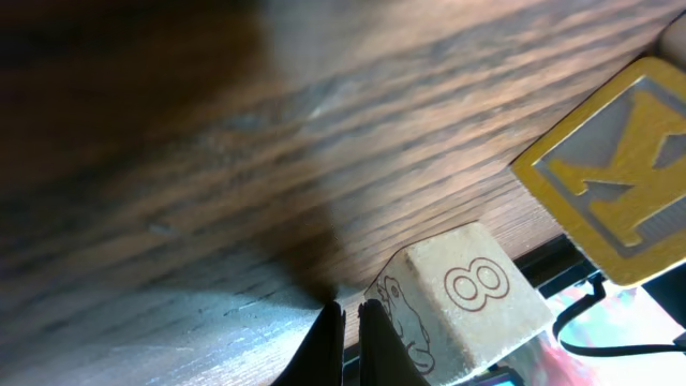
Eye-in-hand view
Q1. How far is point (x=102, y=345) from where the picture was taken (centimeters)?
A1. Close to 5 centimeters.

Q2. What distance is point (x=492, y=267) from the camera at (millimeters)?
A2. Depth: 88 millimeters.

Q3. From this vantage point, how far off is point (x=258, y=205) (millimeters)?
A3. Roughly 42 millimeters from the viewpoint.

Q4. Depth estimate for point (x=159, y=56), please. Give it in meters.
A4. About 0.02 meters.

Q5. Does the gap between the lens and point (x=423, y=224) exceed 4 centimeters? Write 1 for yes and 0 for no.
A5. 1

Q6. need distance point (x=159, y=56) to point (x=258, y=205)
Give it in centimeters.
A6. The distance is about 2 centimeters.

